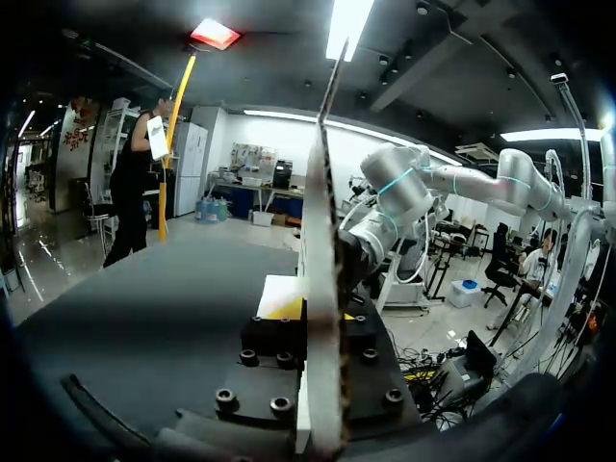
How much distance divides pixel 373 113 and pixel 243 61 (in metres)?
3.172

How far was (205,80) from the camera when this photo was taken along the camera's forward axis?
10.979 ft

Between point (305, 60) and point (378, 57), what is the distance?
1296 mm

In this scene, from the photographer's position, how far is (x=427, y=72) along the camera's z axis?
1874 mm

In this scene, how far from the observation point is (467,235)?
4.155 meters

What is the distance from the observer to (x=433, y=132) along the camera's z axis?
4.240 m

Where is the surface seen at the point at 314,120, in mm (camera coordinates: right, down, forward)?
(111, -2570, 4505)

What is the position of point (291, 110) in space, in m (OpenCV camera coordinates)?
(-0.439, -2.741, 4.252)

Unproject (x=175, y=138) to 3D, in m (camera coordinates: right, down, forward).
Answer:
(-2.754, -1.806, 3.233)

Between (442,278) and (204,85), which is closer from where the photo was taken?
(442,278)

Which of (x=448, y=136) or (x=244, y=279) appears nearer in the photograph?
(x=244, y=279)

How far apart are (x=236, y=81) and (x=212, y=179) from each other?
242.8 centimetres

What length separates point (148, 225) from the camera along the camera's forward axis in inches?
101.95

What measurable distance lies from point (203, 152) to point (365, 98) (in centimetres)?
400.7

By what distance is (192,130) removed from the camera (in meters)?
3.377

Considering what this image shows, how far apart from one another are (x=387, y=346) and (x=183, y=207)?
14.509 ft

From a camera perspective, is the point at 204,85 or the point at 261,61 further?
the point at 204,85

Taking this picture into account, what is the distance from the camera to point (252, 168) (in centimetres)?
472.3

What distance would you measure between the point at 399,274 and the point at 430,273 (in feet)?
2.853

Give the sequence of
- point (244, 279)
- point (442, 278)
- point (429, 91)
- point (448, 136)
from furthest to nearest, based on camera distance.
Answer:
point (448, 136)
point (429, 91)
point (442, 278)
point (244, 279)

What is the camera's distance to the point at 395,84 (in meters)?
2.539

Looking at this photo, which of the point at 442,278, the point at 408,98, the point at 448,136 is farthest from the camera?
the point at 448,136

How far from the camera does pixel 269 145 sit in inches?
184.29
